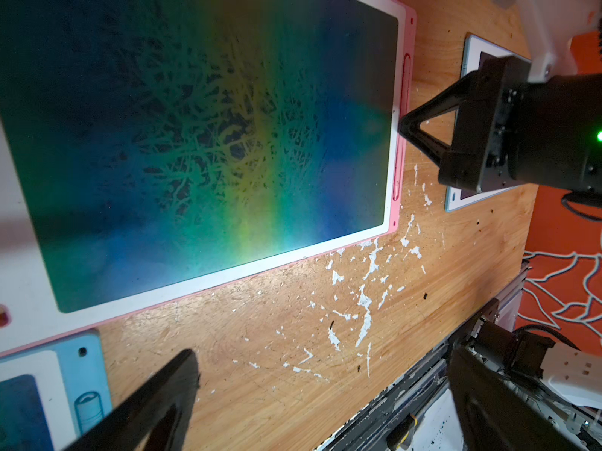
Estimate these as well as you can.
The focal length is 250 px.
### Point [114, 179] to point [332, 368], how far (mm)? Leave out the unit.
241

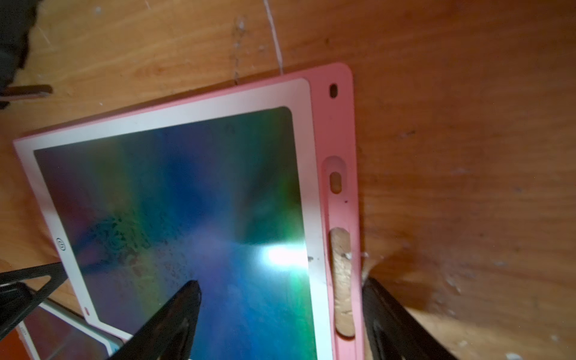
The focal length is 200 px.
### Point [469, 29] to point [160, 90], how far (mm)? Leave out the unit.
134

